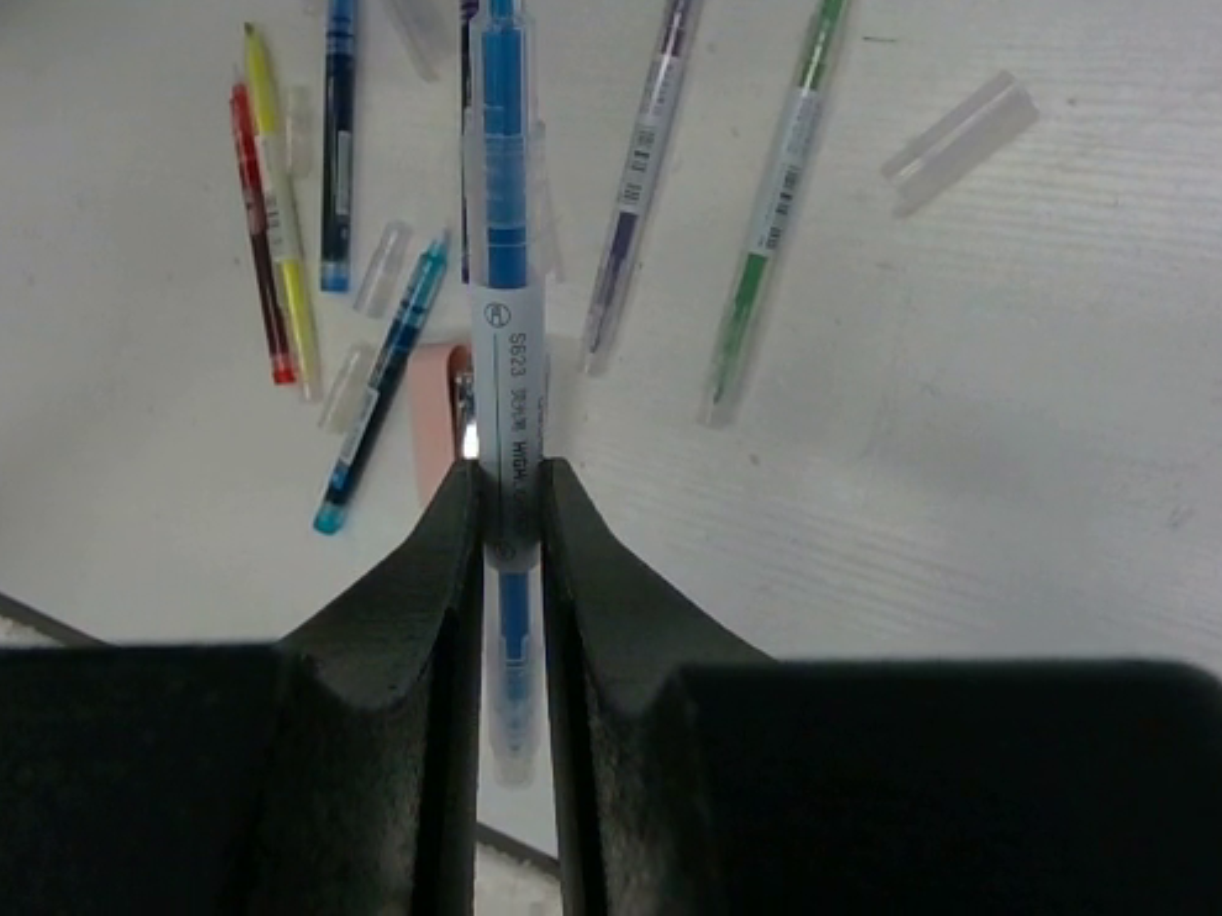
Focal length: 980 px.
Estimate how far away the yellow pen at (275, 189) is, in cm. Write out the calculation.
True span: about 14.3 cm
Opposite edges: (249, 25), (310, 398)
Apparent span = sqrt((310 - 249)^2 + (398 - 25)^2) = 378 px
Distance = focal length * true span / apparent span = 980 * 14.3 / 378 = 37.1 cm
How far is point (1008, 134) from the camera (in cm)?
25.6
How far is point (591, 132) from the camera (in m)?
0.310
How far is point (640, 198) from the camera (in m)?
0.298
